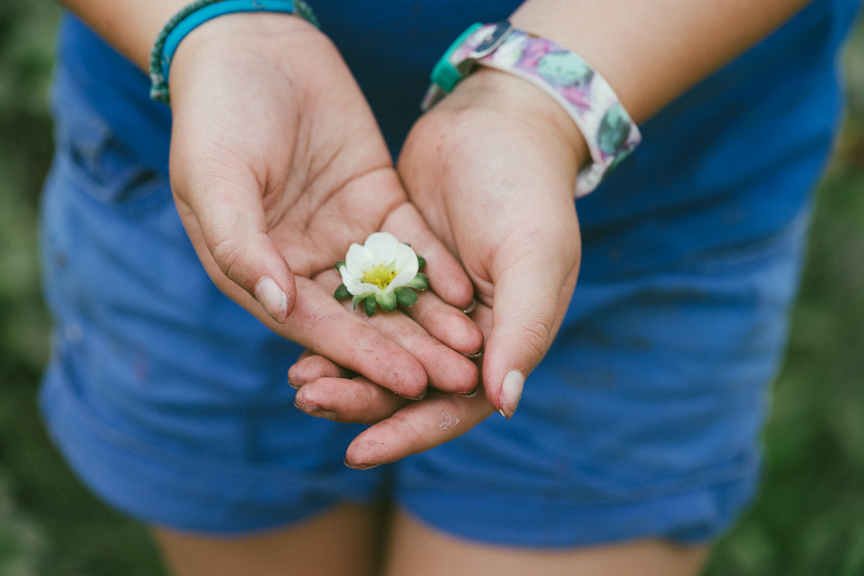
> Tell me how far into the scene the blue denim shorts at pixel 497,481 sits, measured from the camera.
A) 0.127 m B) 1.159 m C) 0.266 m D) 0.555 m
D) 0.555 m
